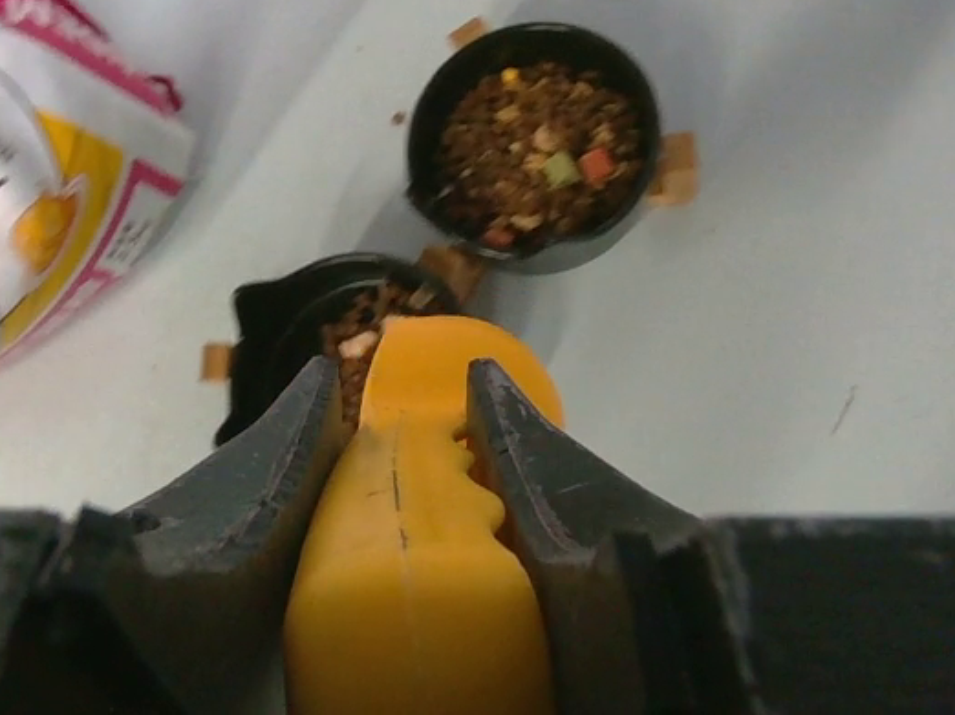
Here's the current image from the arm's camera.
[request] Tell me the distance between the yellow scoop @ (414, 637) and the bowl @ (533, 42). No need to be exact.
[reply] roughly 38 centimetres
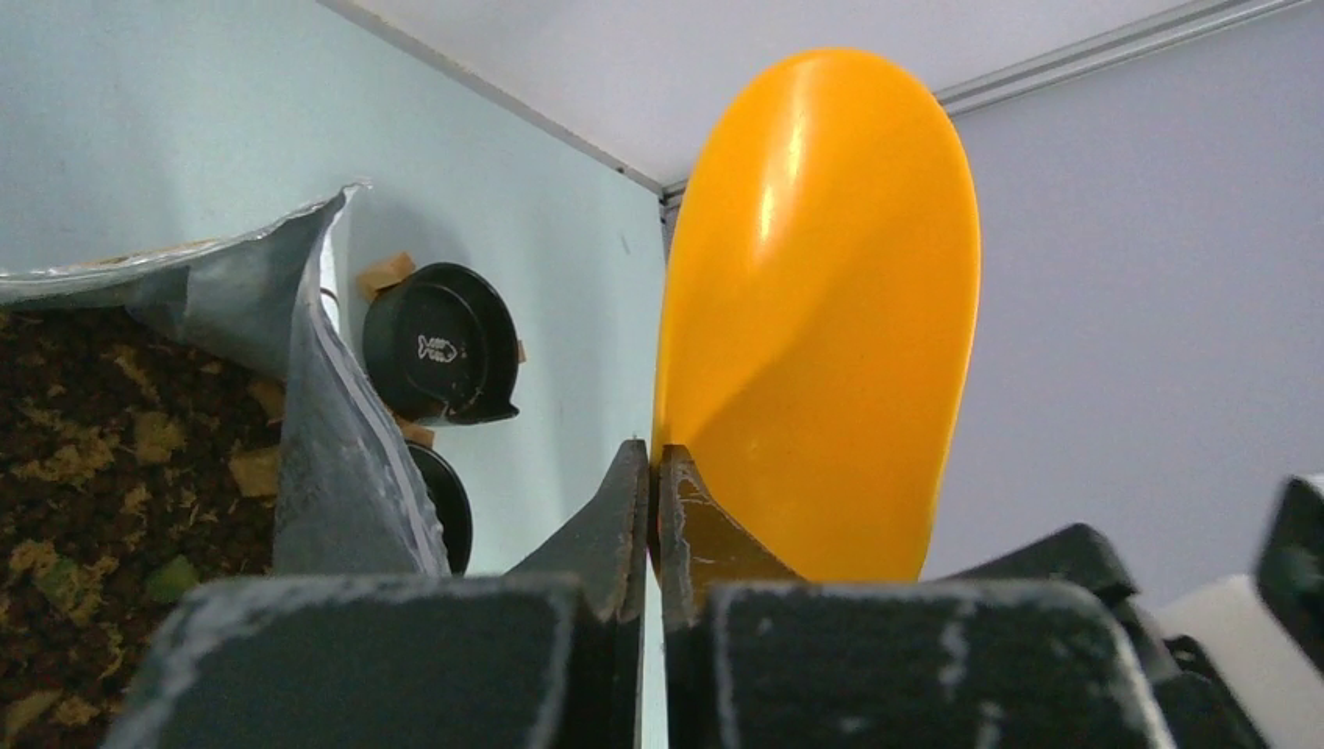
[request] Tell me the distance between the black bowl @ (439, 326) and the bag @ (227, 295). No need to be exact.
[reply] roughly 35 centimetres
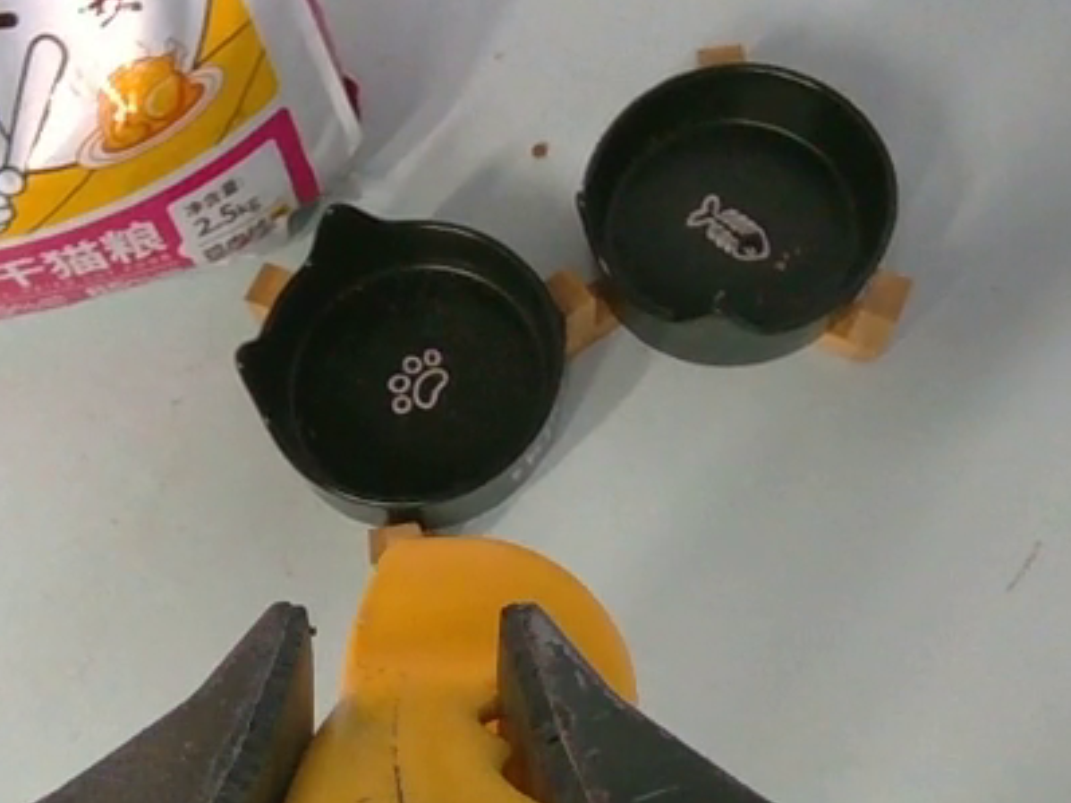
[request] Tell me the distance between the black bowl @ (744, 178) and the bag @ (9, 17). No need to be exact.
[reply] roughly 31 centimetres
